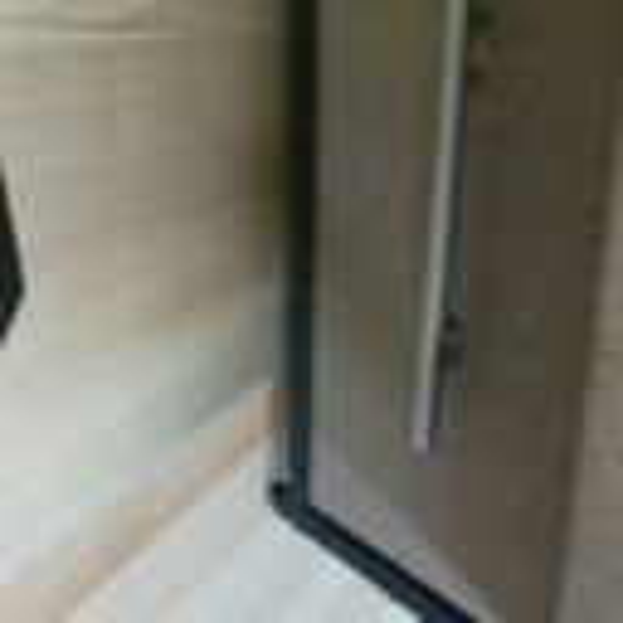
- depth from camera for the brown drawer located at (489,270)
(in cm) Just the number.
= 34.0
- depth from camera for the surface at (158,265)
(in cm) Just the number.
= 33.2
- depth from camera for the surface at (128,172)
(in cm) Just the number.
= 30.7
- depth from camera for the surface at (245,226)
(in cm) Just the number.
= 38.3
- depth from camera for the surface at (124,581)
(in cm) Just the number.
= 35.2
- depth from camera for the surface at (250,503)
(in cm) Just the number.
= 43.9
